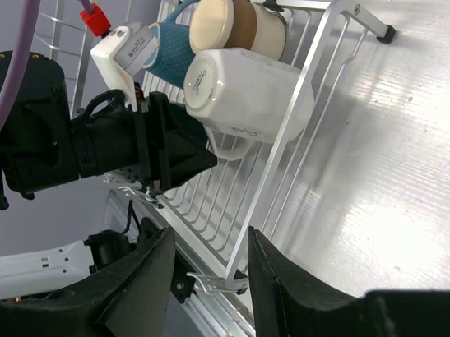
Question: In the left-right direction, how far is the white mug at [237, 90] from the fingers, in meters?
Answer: Probably 0.02m to the right.

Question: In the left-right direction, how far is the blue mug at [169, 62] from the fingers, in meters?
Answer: Probably 0.06m to the left.

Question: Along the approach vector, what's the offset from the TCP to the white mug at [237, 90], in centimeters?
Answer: That'd be 16cm.

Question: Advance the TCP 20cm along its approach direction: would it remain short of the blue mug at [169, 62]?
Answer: yes

